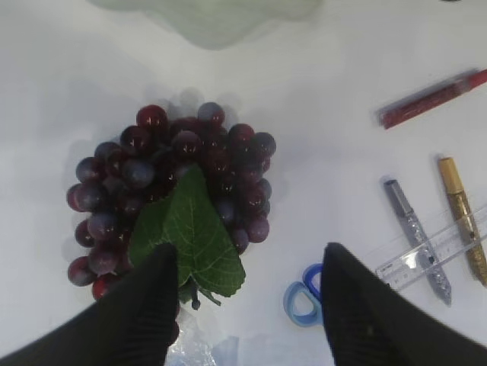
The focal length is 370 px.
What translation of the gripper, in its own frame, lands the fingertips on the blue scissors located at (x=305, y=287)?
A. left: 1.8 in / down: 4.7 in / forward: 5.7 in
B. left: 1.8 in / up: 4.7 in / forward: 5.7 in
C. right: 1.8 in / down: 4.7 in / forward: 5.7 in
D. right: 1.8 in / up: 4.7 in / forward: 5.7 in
C
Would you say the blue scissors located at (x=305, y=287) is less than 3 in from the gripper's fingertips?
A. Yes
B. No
B
